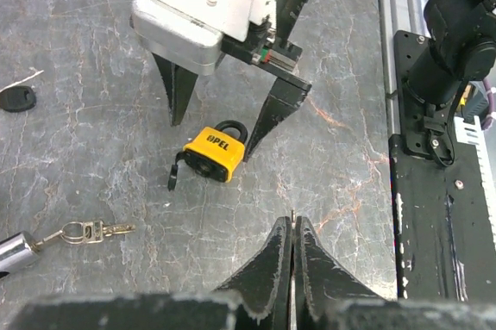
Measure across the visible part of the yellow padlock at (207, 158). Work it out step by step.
True span ≈ 4.6 cm
Opposite edges: (203, 129), (210, 178)
Span in the image = √((210 - 203)² + (178 - 129)²) = 49 px
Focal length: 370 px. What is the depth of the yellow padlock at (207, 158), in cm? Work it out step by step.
Distance from the camera = focal length × true span / span in the image = 370 × 4.6 / 49 = 34.7 cm
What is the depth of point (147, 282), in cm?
30.4
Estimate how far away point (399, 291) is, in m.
0.360
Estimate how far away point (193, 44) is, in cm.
16.5
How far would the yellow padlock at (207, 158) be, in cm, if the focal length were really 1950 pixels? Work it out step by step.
Distance from the camera = focal length × true span / span in the image = 1950 × 4.6 / 49 = 183.1 cm
